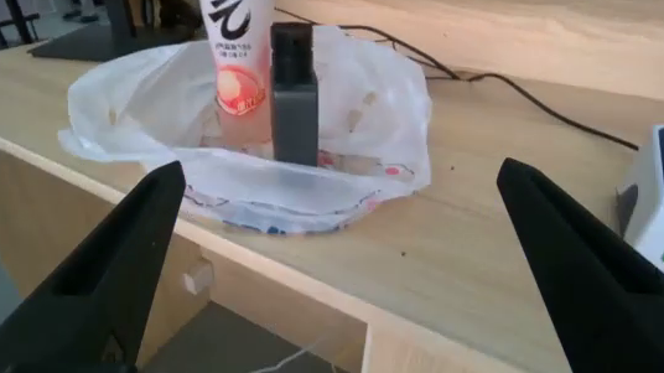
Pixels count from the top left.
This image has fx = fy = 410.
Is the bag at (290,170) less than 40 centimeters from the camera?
yes

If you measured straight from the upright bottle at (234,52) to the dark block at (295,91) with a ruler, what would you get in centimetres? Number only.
10

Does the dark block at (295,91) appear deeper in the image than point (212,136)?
no

